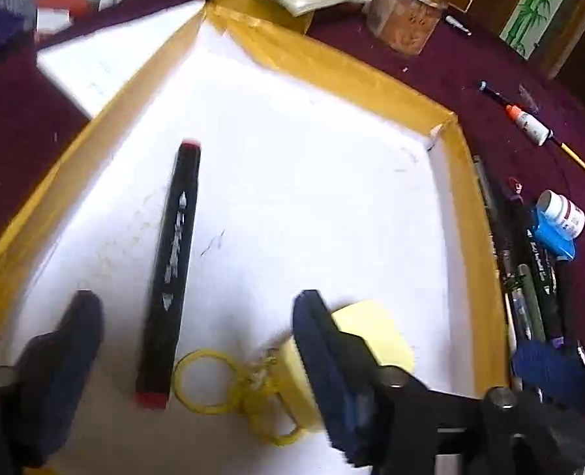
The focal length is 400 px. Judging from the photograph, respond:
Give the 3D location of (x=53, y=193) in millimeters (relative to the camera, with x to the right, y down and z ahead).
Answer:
(-93, -16, 138)

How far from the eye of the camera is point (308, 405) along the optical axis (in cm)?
14.5

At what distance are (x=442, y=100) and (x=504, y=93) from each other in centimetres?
20.5

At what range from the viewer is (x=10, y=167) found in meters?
0.17

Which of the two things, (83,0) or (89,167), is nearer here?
(89,167)

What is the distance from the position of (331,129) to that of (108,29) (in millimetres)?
190

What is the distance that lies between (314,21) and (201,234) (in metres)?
0.33

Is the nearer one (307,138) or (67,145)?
(67,145)

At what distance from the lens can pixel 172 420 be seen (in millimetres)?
140

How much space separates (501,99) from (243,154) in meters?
0.44

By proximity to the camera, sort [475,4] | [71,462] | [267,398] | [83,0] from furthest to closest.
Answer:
[475,4] → [83,0] → [267,398] → [71,462]

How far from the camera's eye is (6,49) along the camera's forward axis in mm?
634

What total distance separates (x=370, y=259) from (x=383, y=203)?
50 mm

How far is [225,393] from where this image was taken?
15.5cm

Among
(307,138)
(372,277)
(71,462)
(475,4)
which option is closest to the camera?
(71,462)

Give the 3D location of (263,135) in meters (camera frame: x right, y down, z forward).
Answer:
(-0.017, -0.065, 0.252)

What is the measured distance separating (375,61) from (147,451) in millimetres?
410

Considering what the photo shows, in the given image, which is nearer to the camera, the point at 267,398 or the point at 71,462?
the point at 71,462

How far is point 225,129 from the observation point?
0.24 metres

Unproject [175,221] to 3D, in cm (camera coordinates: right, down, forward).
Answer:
(-5.3, -0.7, 17.8)

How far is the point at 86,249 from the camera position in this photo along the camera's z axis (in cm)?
16.1

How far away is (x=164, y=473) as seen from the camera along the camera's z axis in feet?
0.42

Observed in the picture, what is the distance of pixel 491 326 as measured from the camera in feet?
0.64
